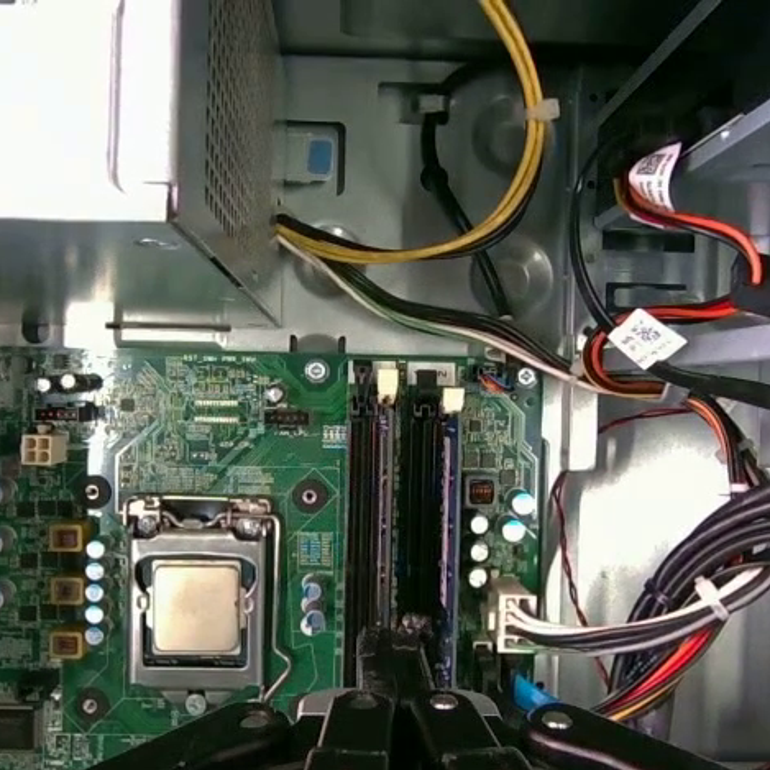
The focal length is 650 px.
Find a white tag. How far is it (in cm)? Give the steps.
Position in the image: (642, 337)
Edge pixels: (626, 320), (666, 357)
Span in the image = √((666 − 626)² + (357 − 320)²) = 54 px
Real span ≈ 1.3 cm
Distance = focal length × real span / span in the image = 650 × 1.3 / 54 = 15.6 cm
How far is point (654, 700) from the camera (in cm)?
17.7
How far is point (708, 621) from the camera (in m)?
0.172
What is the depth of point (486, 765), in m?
0.084
